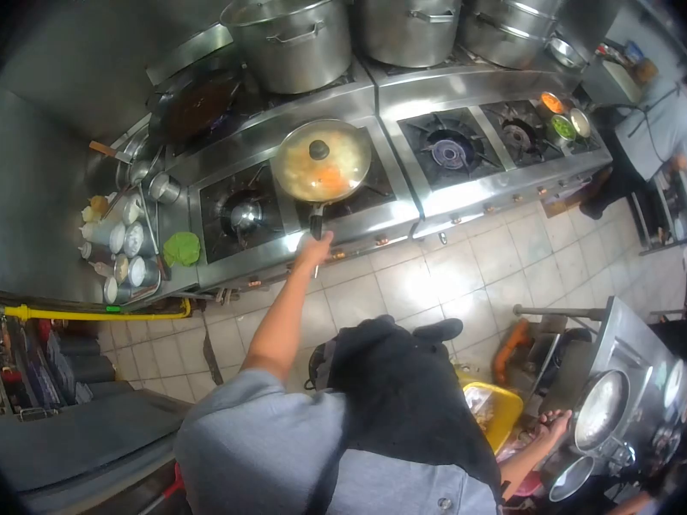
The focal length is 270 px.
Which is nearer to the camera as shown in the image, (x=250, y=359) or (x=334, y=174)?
(x=250, y=359)

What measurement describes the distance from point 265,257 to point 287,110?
53.3 cm

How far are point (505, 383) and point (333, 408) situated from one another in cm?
149.6

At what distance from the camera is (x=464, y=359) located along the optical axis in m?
1.363

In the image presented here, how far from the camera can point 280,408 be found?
209mm

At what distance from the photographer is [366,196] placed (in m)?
0.800

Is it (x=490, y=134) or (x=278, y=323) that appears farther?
(x=490, y=134)

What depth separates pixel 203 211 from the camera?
87.0 centimetres

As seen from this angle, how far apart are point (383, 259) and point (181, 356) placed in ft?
5.052

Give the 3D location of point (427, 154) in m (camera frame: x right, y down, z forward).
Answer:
(0.290, -0.357, 0.833)

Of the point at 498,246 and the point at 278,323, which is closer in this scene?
the point at 278,323

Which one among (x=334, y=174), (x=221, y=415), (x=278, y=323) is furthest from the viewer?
(x=334, y=174)

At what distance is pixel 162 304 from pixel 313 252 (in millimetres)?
1204

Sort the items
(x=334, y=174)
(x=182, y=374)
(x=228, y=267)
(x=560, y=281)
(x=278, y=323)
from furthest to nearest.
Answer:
(x=182, y=374), (x=560, y=281), (x=228, y=267), (x=334, y=174), (x=278, y=323)

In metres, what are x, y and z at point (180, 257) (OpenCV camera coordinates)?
(-0.561, 0.002, 0.787)

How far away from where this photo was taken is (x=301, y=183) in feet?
2.532

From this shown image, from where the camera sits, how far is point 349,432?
202 mm

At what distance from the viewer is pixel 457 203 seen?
0.792m

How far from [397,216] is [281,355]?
55.2cm

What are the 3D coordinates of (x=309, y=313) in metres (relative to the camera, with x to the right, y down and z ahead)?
(-0.197, 0.326, 1.506)

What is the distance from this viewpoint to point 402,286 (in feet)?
4.846

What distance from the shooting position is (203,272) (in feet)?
2.749

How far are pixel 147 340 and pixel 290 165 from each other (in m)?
1.828
